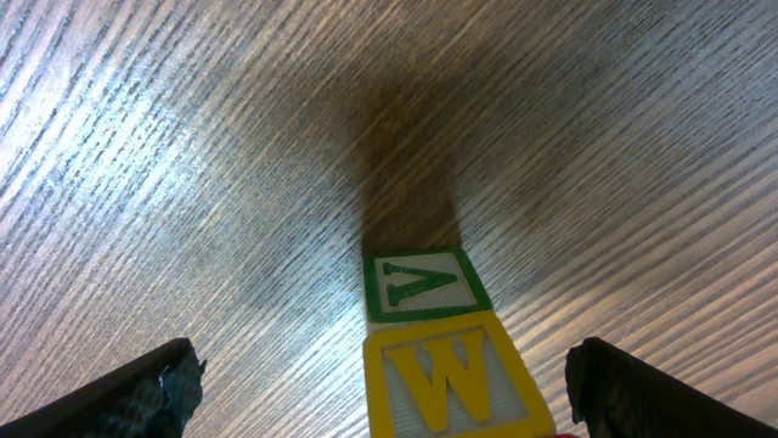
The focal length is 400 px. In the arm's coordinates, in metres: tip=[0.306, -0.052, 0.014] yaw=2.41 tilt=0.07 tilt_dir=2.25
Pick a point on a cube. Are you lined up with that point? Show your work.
Cube: pixel (452, 387)
Where the gripper would land: (380, 289)
Gap right in the image ≈ 0.011 m
Gap up in the image ≈ 0.014 m (measured parallel to the ground, though from here the point appears below the landing spot)
Image right, in the arm's axes = (cos(yaw), sin(yaw)) = (cos(2.41), sin(2.41)) = (-0.744, 0.668)
Image up, in the arm's axes = (-sin(yaw), cos(yaw)) = (-0.668, -0.744)
Move = gap right * image right + gap up * image up = 0.011 * (-0.744, 0.668) + 0.014 * (-0.668, -0.744) = (-0.018, -0.003) m
Goal = tip + move = (0.306, -0.052) + (-0.018, -0.003) = (0.288, -0.055) m
Distance to move = sqrt((-0.018)^2 + (-0.003)^2) = 0.018 m
Lined up (within 0.02 m)? 0.018 < 0.02, so yes
